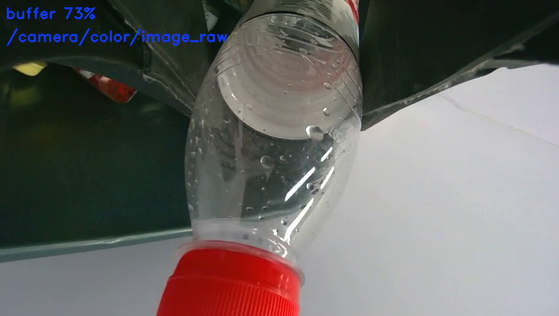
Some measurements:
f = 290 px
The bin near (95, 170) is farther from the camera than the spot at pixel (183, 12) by 15 cm.
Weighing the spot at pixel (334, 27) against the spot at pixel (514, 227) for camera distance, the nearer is the spot at pixel (334, 27).
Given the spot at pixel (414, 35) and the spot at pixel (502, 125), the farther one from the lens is the spot at pixel (502, 125).
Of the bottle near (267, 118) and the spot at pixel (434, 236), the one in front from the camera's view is the bottle near (267, 118).
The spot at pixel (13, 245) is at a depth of 16 cm.
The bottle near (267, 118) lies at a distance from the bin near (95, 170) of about 21 cm.
